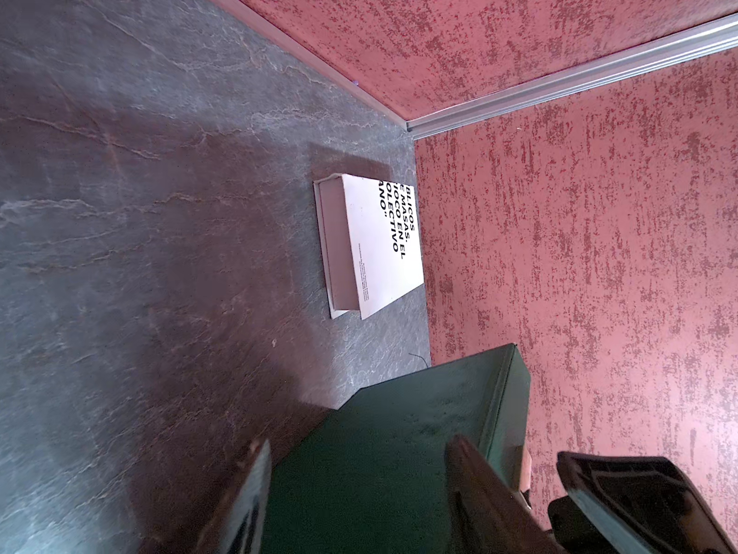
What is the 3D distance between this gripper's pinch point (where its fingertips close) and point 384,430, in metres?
0.15

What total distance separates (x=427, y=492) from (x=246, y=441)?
18.3cm

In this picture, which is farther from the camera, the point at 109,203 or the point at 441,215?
the point at 441,215

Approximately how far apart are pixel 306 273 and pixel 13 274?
0.735ft

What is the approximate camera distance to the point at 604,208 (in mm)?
583

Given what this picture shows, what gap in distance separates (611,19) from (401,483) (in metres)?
0.59

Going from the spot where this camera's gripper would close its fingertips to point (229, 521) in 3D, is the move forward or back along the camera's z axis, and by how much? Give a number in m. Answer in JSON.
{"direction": "back", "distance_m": 0.029}

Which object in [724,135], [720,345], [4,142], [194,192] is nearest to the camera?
[4,142]

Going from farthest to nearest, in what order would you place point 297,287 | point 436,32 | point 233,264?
point 436,32 → point 297,287 → point 233,264

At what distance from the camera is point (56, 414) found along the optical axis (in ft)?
0.52

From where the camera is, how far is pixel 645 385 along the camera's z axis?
59.1 cm

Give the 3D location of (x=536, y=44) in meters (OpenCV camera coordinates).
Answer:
(0.244, -0.319, 0.463)

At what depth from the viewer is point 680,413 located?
57.4cm

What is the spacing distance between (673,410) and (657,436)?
5.4 centimetres

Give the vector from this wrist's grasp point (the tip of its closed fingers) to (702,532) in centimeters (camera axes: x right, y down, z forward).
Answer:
(14.7, 5.3, 4.4)

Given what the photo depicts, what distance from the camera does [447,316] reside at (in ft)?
2.45

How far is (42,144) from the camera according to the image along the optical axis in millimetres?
158

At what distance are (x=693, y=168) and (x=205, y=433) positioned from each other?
0.76m

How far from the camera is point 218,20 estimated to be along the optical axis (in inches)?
10.07

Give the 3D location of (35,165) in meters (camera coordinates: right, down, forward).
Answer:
(-0.176, -0.055, 0.155)

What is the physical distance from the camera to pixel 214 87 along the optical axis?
250 mm

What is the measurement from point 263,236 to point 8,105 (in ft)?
0.56

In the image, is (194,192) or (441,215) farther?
(441,215)

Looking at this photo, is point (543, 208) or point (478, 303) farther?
point (478, 303)

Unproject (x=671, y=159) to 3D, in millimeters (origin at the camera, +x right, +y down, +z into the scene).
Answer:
(500, -182, 535)

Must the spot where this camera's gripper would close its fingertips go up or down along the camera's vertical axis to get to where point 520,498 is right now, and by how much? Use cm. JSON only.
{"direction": "down", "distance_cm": 4.6}

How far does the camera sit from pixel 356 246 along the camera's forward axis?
0.35m
